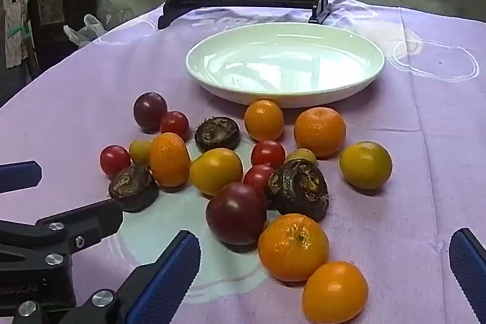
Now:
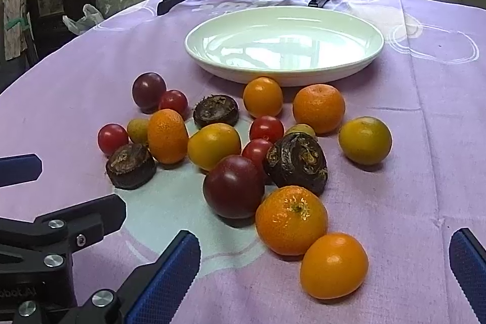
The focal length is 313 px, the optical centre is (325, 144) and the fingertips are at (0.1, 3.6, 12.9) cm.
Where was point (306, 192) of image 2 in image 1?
[307, 220]
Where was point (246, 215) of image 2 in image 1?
[249, 242]
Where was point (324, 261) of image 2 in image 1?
[325, 289]
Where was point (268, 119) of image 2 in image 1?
[269, 143]
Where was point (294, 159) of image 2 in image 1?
[296, 187]
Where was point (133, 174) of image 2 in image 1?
[136, 197]
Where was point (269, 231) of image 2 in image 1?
[271, 258]
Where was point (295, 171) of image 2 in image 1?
[297, 199]
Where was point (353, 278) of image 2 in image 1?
[353, 304]
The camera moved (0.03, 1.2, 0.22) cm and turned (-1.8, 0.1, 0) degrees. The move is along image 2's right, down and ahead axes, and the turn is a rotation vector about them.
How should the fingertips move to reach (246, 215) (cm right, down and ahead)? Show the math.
Match in image 1: (249, 242)
Lens distortion: too large to triangulate
Depth by eye ~ 19.2 cm
Right of the camera ~ -5.0 cm
Down from the camera ~ 4.6 cm
From the fingertips = (right, down, depth) - fingertips = (-5.0, 4.6, 19.2) - (0.1, 3.6, 12.9) = (-5.1, 1.0, 6.3) cm
Between the fingers? no
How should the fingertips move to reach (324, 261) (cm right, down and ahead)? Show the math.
Match in image 1: (325, 289)
Lens distortion: too large to triangulate
Depth by eye ~ 15.4 cm
Right of the camera ~ -0.1 cm
Down from the camera ~ 6.1 cm
From the fingertips = (right, down, depth) - fingertips = (-0.1, 6.1, 15.4) - (0.1, 3.6, 12.9) = (-0.2, 2.5, 2.5) cm
Between the fingers? no
